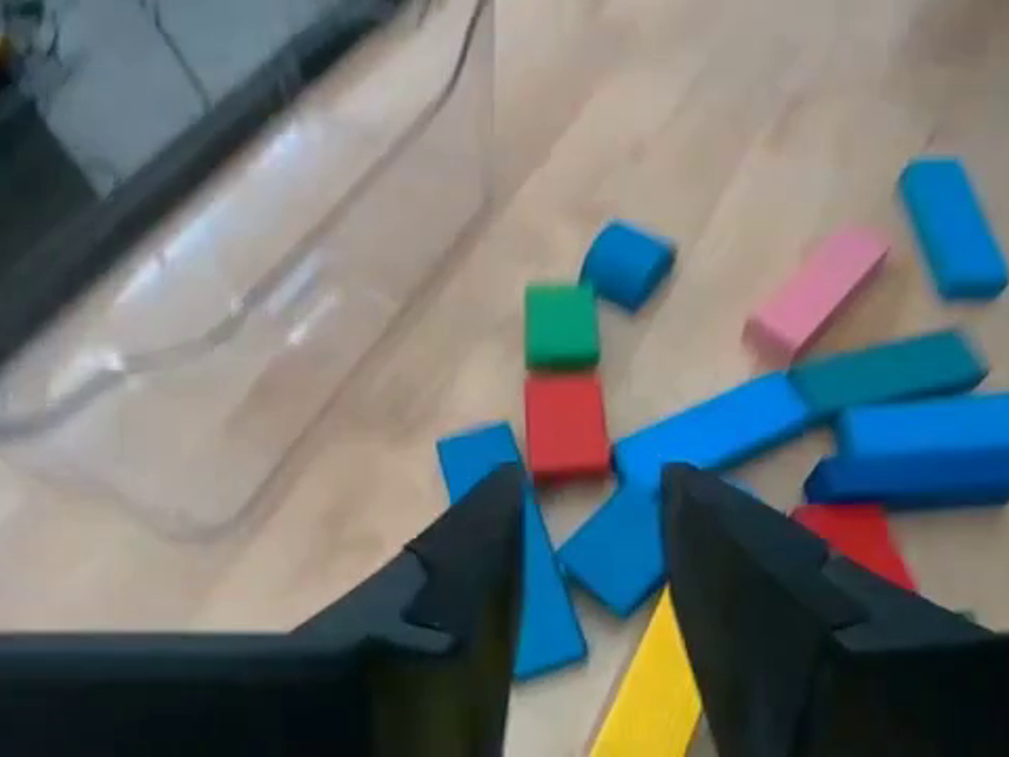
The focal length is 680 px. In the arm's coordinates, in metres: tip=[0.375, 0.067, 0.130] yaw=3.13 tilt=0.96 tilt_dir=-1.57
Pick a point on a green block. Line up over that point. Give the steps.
Green block: pixel (562, 339)
Where the gripper would land: (564, 683)
Gap right in the picture: about 0.003 m
Gap up in the picture: about 0.123 m
Picture right, in the arm's axes = (cos(yaw), sin(yaw)) = (cos(3.13), sin(3.13)) = (-1.000, 0.012)
Picture up, in the arm's axes = (-sin(yaw), cos(yaw)) = (-0.012, -1.000)
Move = gap right * picture right + gap up * picture up = 0.003 * (-1.000, 0.012) + 0.123 * (-0.012, -1.000) = (-0.004, -0.123) m
New position = tip + move = (0.375, 0.067) + (-0.004, -0.123) = (0.371, -0.056) m
Distance to move = sqrt((-0.004)^2 + (-0.123)^2) = 0.123 m
Already lined up (within 0.02 m)? 0.123 >= 0.02, so no
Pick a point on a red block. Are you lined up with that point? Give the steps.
Red block: pixel (566, 413)
Where the gripper would land: (564, 683)
Gap right in the picture: about 0.003 m
Gap up in the picture: about 0.090 m
Picture right, in the arm's axes = (cos(yaw), sin(yaw)) = (cos(3.13), sin(3.13)) = (-1.000, 0.012)
Picture up, in the arm's axes = (-sin(yaw), cos(yaw)) = (-0.012, -1.000)
Move = gap right * picture right + gap up * picture up = 0.003 * (-1.000, 0.012) + 0.090 * (-0.012, -1.000) = (-0.004, -0.090) m
New position = tip + move = (0.375, 0.067) + (-0.004, -0.090) = (0.371, -0.023) m
Distance to move = sqrt((-0.004)^2 + (-0.090)^2) = 0.090 m
Lined up (within 0.02 m)? 0.090 >= 0.02, so no
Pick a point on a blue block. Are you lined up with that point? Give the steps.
Blue block: pixel (963, 255)
Where the gripper would land: (564, 683)
Gap right in the picture: about 0.177 m
Gap up in the picture: about 0.167 m
Picture right, in the arm's axes = (cos(yaw), sin(yaw)) = (cos(3.13), sin(3.13)) = (-1.000, 0.012)
Picture up, in the arm's axes = (-sin(yaw), cos(yaw)) = (-0.012, -1.000)
Move = gap right * picture right + gap up * picture up = 0.177 * (-1.000, 0.012) + 0.167 * (-0.012, -1.000) = (-0.179, -0.165) m
New position = tip + move = (0.375, 0.067) + (-0.179, -0.165) = (0.196, -0.098) m
Distance to move = sqrt((-0.179)^2 + (-0.165)^2) = 0.243 m
Lined up (within 0.02 m)? 0.243 >= 0.02, so no
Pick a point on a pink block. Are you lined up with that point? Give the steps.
Pink block: pixel (785, 324)
Where the gripper would land: (564, 683)
Gap right in the picture: about 0.093 m
Gap up in the picture: about 0.133 m
Picture right, in the arm's axes = (cos(yaw), sin(yaw)) = (cos(3.13), sin(3.13)) = (-1.000, 0.012)
Picture up, in the arm's axes = (-sin(yaw), cos(yaw)) = (-0.012, -1.000)
Move = gap right * picture right + gap up * picture up = 0.093 * (-1.000, 0.012) + 0.133 * (-0.012, -1.000) = (-0.095, -0.132) m
New position = tip + move = (0.375, 0.067) + (-0.095, -0.132) = (0.280, -0.065) m
Distance to move = sqrt((-0.095)^2 + (-0.132)^2) = 0.163 m
Lined up (within 0.02 m)? 0.163 >= 0.02, so no
